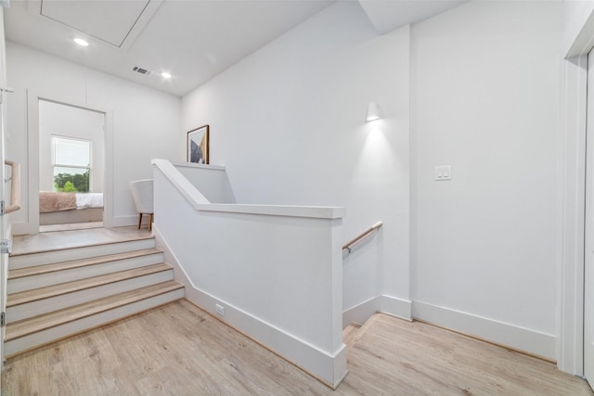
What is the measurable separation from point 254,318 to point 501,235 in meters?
1.94

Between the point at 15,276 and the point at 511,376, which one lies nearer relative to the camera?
the point at 511,376

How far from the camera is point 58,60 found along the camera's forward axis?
3.76m

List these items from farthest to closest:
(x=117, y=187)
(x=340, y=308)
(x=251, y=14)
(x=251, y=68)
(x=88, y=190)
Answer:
(x=88, y=190) → (x=117, y=187) → (x=251, y=68) → (x=251, y=14) → (x=340, y=308)

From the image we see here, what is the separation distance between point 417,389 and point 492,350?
0.79 meters

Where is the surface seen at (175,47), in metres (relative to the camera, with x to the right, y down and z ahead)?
(-1.70, -2.11, 3.50)

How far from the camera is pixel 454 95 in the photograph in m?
2.02

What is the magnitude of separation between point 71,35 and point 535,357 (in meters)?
5.75

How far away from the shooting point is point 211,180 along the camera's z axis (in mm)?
4039

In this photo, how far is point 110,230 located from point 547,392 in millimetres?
4984

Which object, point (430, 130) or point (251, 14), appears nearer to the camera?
point (430, 130)

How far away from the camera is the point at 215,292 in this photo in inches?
90.0

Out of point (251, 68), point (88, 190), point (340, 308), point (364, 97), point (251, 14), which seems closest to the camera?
point (340, 308)

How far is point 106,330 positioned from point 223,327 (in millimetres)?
948

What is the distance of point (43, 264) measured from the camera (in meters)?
2.40

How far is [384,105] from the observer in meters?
2.30

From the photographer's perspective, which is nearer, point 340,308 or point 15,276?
point 340,308

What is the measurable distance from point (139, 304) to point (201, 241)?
80 centimetres

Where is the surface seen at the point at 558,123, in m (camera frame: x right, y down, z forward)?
(1.69, -0.48, 1.62)

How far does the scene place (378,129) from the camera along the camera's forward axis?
2.34 m

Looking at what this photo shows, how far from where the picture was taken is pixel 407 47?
218 centimetres

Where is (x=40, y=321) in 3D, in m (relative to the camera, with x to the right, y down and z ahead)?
(-1.97, 0.95, 1.92)

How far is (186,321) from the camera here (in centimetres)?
219
